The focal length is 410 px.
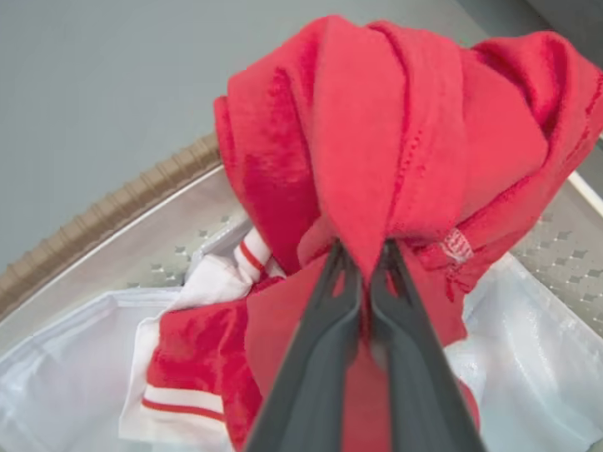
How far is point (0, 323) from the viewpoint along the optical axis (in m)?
0.169

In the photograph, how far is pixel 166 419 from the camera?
20.8 centimetres

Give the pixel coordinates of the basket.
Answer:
(70, 227)

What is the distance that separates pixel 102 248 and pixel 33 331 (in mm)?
45

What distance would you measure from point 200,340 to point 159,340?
0.023m

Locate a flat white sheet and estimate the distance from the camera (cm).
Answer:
(553,385), 19.9 cm

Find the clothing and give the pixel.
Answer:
(404, 127)

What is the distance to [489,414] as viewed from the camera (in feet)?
0.686

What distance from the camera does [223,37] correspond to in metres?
0.367

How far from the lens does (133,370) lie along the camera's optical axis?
0.213m

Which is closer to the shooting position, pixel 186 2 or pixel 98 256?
pixel 98 256

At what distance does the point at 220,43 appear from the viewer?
364 mm

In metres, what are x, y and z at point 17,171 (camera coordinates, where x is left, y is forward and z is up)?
(0.209, 0.324, 0.040)

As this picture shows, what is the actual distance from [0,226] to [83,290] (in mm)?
168

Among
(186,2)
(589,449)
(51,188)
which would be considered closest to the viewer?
(589,449)

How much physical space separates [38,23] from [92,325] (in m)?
0.297

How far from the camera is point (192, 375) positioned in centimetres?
20.2

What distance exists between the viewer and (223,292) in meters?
0.205

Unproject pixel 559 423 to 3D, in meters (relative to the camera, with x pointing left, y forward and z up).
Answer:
(-0.135, 0.187, -0.104)

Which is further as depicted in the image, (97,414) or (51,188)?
(51,188)
